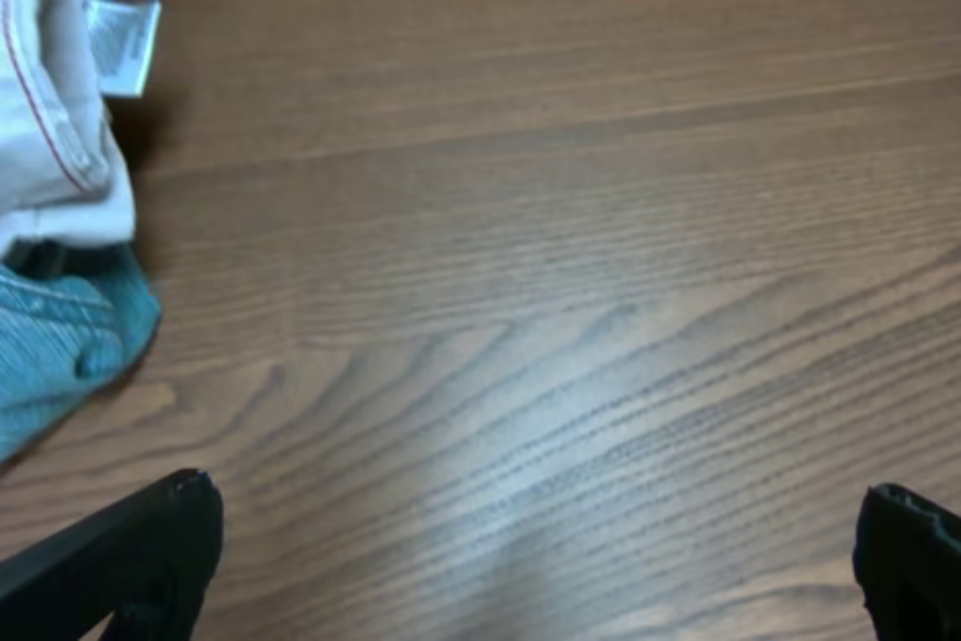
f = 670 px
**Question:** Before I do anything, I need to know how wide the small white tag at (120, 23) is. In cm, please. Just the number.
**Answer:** 2.0

